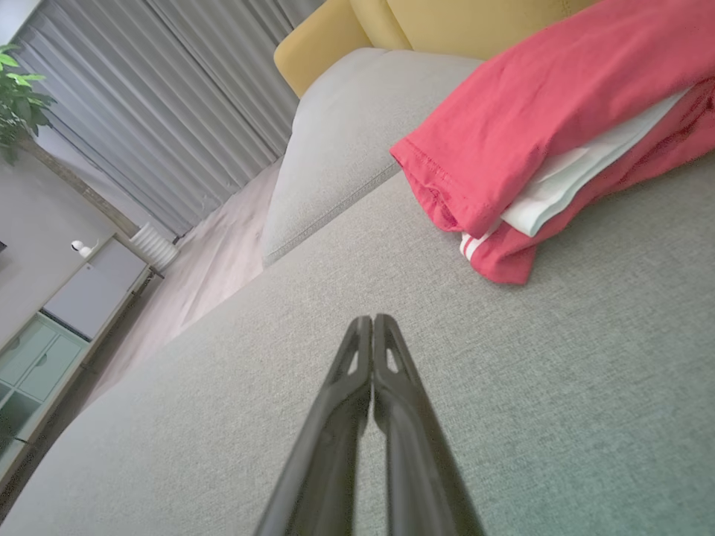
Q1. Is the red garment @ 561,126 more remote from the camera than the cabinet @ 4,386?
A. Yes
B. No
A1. B

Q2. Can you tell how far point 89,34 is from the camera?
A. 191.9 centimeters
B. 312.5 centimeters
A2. B

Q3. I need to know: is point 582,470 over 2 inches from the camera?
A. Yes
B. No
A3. A

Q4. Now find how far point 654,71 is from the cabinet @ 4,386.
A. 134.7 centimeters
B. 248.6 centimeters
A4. B

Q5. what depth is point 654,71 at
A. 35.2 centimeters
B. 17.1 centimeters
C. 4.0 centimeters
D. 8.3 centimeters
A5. B

